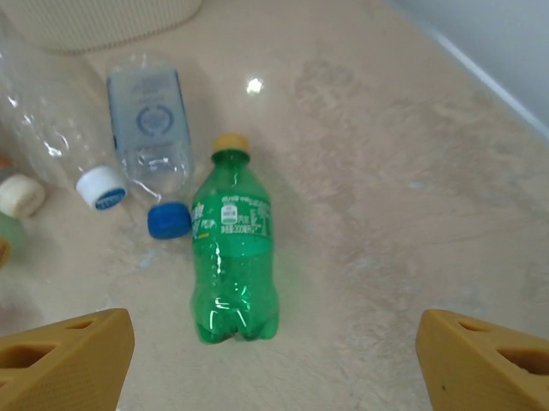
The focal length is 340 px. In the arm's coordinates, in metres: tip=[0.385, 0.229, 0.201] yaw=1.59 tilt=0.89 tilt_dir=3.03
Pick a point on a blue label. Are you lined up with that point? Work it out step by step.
Blue label: at (113, 197)
Going straight down, the gripper lands at: (245, 339)
Offset right in the image ≈ -0.103 m
Offset up in the image ≈ 0.102 m
Image right, in the arm's axes = (cos(yaw), sin(yaw)) = (cos(1.59), sin(1.59)) = (-0.019, 1.000)
Image up, in the arm's axes = (-sin(yaw), cos(yaw)) = (-1.000, -0.019)
Move = offset right × image right + offset up × image up = -0.103 × (-0.019, 1.000) + 0.102 × (-1.000, -0.019) = (-0.100, -0.105) m
Goal = tip + move = (0.385, 0.229) + (-0.100, -0.105) = (0.285, 0.124) m
Distance to move = √((-0.100)² + (-0.105)²) = 0.145 m
Lined up (within 0.02 m)? 0.145 ≥ 0.02, so no
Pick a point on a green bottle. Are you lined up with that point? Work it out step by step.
Green bottle: at (15, 248)
Going straight down, the gripper lands at: (245, 339)
Offset right in the image ≈ -0.182 m
Offset up in the image ≈ 0.068 m
Image right, in the arm's axes = (cos(yaw), sin(yaw)) = (cos(1.59), sin(1.59)) = (-0.019, 1.000)
Image up, in the arm's axes = (-sin(yaw), cos(yaw)) = (-1.000, -0.019)
Move = offset right × image right + offset up × image up = -0.182 × (-0.019, 1.000) + 0.068 × (-1.000, -0.019) = (-0.065, -0.183) m
Goal = tip + move = (0.385, 0.229) + (-0.065, -0.183) = (0.320, 0.046) m
Distance to move = √((-0.065)² + (-0.183)²) = 0.194 m
Lined up (within 0.02 m)? 0.194 ≥ 0.02, so no
